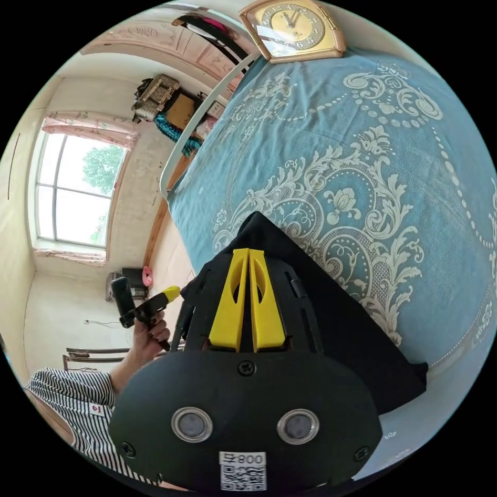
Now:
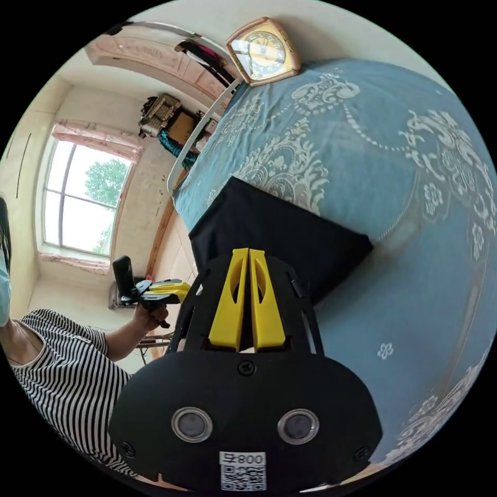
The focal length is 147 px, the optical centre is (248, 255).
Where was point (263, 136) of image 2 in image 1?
[309, 138]
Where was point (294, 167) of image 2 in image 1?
[374, 224]
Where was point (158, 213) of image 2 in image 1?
[156, 202]
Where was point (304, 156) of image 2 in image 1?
[391, 208]
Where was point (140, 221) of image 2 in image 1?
[136, 211]
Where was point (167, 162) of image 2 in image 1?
[166, 147]
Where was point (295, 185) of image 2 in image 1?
[374, 262]
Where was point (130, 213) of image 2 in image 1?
[125, 202]
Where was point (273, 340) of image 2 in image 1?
on the gripper
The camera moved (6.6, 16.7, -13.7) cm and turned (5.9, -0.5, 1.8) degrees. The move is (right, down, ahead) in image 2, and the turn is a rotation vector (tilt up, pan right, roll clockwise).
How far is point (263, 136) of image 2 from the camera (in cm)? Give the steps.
In image 1: (309, 138)
Lens distortion: too large to triangulate
Depth by eye ≈ 38.0 cm
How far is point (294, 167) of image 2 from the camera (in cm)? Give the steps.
In image 1: (374, 224)
Lens distortion: too large to triangulate
Depth by eye ≈ 29.2 cm
